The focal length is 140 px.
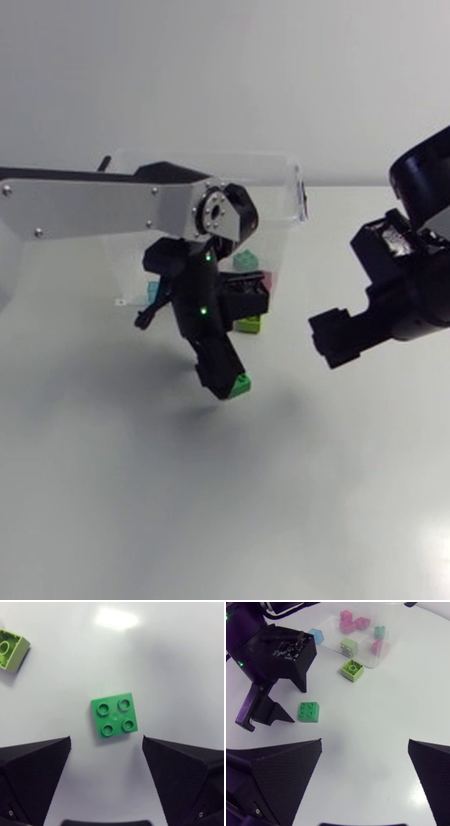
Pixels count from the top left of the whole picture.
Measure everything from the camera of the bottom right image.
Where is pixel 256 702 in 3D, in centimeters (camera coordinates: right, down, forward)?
(-9.9, -1.2, 14.9)

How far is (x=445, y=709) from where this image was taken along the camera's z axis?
0.718ft

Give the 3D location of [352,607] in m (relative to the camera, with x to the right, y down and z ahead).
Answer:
(0.011, -0.145, 0.153)

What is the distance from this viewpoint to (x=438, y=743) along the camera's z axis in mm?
201

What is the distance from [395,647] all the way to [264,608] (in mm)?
289

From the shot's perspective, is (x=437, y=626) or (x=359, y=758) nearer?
(x=359, y=758)

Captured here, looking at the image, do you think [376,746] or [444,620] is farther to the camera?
[444,620]

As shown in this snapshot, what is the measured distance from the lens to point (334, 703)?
0.851ft

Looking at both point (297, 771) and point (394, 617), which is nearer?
point (297, 771)

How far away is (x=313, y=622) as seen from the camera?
245 mm

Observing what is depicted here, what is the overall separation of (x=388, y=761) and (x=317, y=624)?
29.2cm

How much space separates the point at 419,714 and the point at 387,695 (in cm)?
7.2

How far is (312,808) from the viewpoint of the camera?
0.201m

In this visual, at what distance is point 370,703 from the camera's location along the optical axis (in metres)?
0.249

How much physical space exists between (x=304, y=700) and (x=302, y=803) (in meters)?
0.190

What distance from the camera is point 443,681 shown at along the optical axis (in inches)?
9.42

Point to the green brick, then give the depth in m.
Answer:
(308, 712), 0.241 m

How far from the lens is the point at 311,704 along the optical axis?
0.245m
